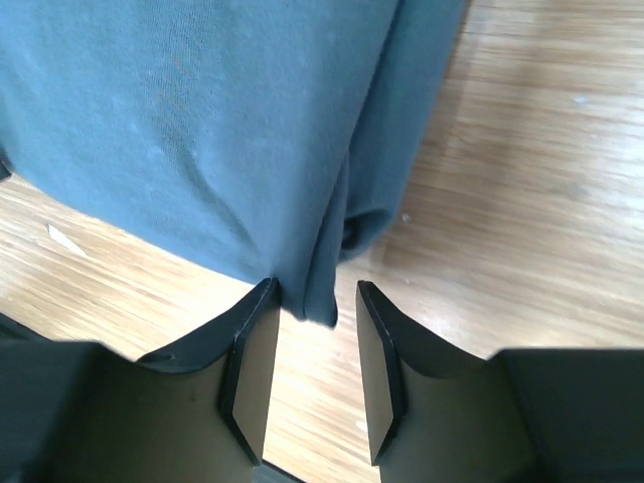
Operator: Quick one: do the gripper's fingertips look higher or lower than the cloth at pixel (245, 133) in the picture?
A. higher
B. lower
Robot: B
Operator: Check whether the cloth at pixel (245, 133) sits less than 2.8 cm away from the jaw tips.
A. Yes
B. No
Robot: B
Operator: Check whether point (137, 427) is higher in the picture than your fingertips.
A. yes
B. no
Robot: B
